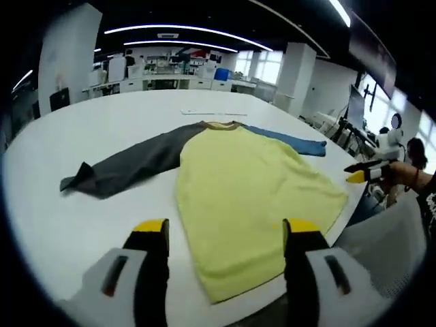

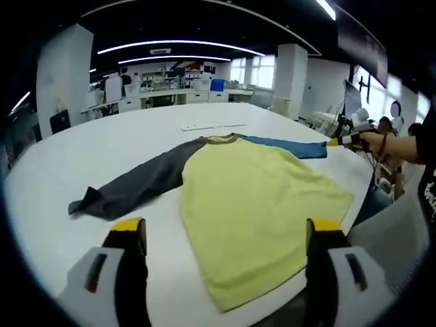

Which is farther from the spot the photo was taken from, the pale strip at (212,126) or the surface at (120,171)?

pale strip at (212,126)

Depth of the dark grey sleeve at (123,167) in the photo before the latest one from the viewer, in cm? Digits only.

22.8

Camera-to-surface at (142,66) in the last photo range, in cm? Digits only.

478.8

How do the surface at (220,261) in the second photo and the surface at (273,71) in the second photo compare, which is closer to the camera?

surface at (220,261) in the second photo

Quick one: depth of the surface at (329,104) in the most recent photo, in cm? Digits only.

360.7

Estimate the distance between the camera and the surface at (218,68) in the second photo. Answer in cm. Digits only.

632.6

